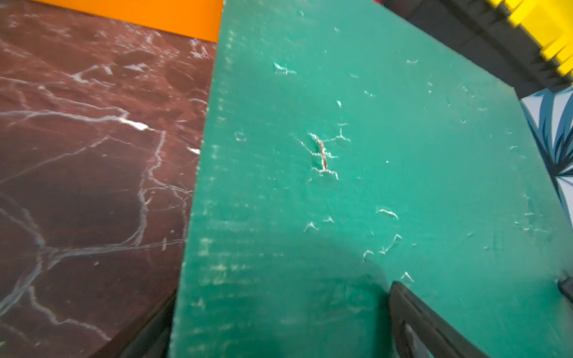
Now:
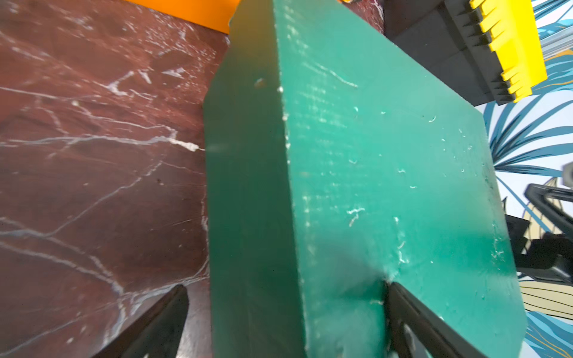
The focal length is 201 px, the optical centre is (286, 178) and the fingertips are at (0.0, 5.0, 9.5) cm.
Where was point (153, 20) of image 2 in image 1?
[123, 29]
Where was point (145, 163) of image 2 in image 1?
[92, 136]
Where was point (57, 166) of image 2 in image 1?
[14, 132]
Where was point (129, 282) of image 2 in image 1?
[52, 238]
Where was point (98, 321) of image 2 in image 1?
[13, 268]
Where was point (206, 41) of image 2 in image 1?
[171, 43]
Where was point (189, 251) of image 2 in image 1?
[120, 219]
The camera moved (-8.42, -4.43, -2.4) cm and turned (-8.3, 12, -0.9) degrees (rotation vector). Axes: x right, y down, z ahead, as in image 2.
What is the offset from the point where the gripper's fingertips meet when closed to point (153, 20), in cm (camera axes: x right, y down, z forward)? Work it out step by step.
Match in image 1: (123, 29)
Lens distortion: small
With the camera's turn undone = (123, 29) rotated by (8.3, -12, 0.9) degrees = (3, -77)
Parallax in x = 3 − 153 = -150 px
Pixels from centre = 3 − 286 = -283 px
Depth = (focal length × move right − pixels from centre × move ahead) / parallax = (201 × (-8.42) − (-283) × (-2.4)) / (-150) = (-1692.42 − 679.2) / (-150) = -2371.62 / (-150) = 15.8 cm
Right of the camera ≈ -10.5 cm
Down from the camera ≈ -11.7 cm
Offset = (right, down, depth) − fingertips = (-10.5, -11.7, 15.8) − (0.0, 5.0, 9.5) = (-10.5, -16.7, 6.3) cm
If I closed now, would that point be between the fingertips? no
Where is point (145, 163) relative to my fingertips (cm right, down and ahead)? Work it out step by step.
Match in image 1: (92, 136)
Lens distortion: small
With the camera's turn undone = (92, 136) rotated by (8.3, -12, 0.9) degrees = (-26, 82)
Parallax in x = -26 − 145 = -171 px
Pixels from centre = -26 − 286 = -312 px
Depth = (focal length × move right − pixels from centre × move ahead) / parallax = (201 × (-8.42) − (-312) × (-2.4)) / (-171) = (-1692.42 − 748.8) / (-171) = -2441.22 / (-171) = 14.3 cm
Right of the camera = (x − centre x) × depth / focal length = (145 − 286) × 14.3 / 201 = -10.0 cm
Down from the camera = (y − centre y) × depth / focal length = (163 − 178) × 14.3 / 201 = -1.1 cm
Offset = (right, down, depth) − fingertips = (-10.0, -1.1, 14.3) − (0.0, 5.0, 9.5) = (-10.0, -6.1, 4.8) cm
If I closed now, would that point be between the fingertips? no
